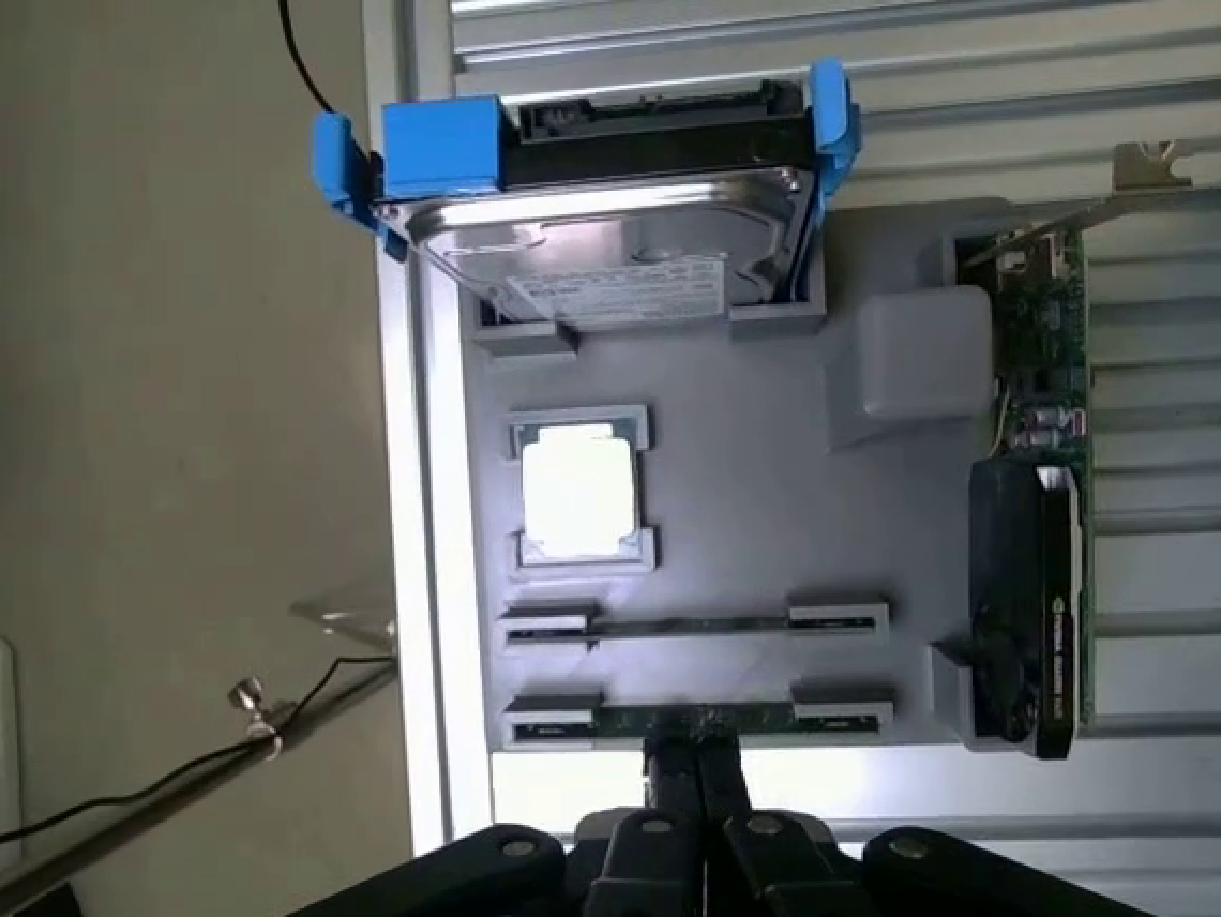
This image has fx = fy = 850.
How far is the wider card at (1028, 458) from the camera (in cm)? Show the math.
True size ≈ 15.6 cm
Opposite edges: (1021, 236), (1039, 754)
Apparent size = √((1039 - 1021)² + (754 - 236)²) = 518 px
Depth = focal length · true size / apparent size = 850 · 15.6 / 518 = 25.6 cm
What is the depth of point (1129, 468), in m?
0.32
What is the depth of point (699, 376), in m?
0.33
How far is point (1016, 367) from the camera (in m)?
0.26
